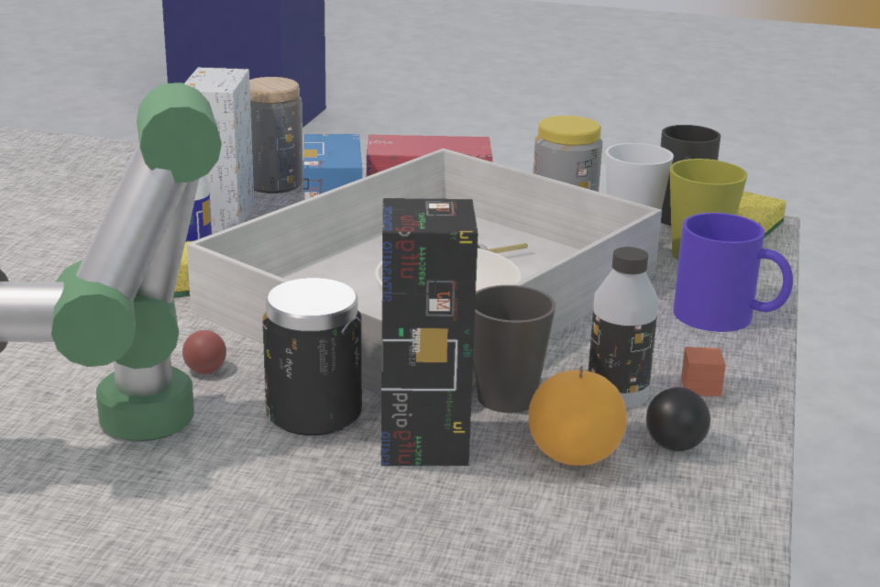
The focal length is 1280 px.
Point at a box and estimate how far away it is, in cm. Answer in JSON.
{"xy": [427, 330], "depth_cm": 98.1}
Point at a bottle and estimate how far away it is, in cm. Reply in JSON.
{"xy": [625, 326], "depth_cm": 109.3}
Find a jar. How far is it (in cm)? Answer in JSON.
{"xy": [569, 150], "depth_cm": 149.6}
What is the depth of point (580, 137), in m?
1.493
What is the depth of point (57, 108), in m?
4.181
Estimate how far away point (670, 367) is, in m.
1.199
